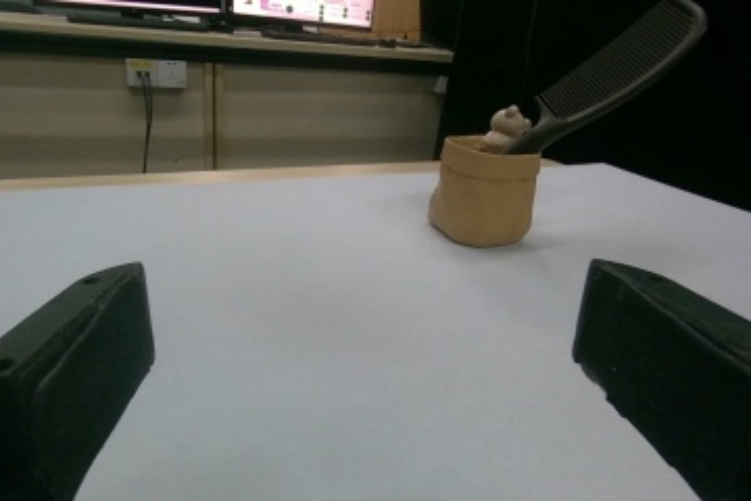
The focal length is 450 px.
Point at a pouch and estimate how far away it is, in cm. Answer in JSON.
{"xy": [485, 191], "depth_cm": 34.7}
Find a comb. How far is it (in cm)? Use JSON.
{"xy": [620, 63], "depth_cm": 32.2}
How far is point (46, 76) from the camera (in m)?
1.242
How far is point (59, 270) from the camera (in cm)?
28.6
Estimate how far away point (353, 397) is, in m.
0.214
